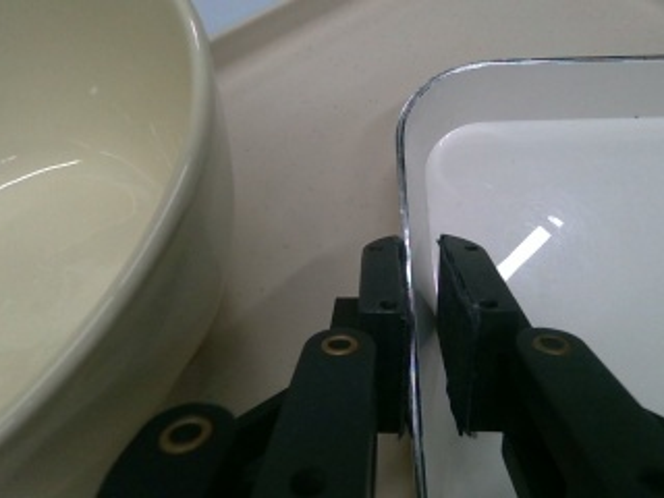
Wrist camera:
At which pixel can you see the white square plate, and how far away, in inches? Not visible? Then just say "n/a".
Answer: (640,260), 4 inches
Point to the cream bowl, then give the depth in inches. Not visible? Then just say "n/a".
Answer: (48,208), 5 inches
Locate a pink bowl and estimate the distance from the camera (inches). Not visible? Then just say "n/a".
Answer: n/a
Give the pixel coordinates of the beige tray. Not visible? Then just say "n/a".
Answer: (308,156)
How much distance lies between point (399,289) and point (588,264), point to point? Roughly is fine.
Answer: 2 inches
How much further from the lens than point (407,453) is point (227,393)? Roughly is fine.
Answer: 1 inch
